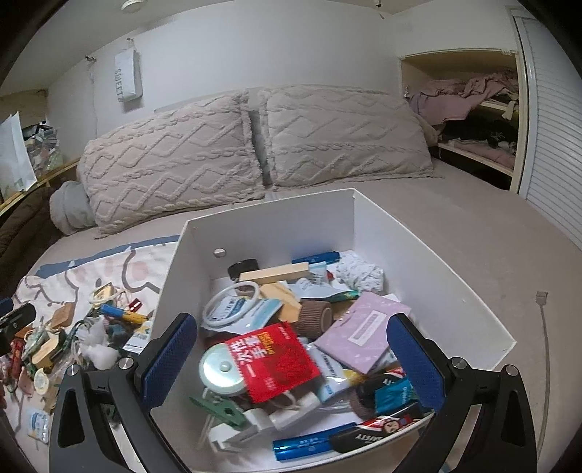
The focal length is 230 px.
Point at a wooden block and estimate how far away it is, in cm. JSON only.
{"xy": [300, 270], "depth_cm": 29.4}
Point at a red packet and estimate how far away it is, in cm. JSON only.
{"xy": [271, 360], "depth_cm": 17.1}
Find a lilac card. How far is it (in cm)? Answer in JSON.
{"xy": [354, 340], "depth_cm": 20.4}
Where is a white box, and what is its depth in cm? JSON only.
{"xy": [275, 232], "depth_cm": 34.5}
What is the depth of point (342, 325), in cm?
22.7
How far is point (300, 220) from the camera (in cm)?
34.2
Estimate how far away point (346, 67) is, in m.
0.887
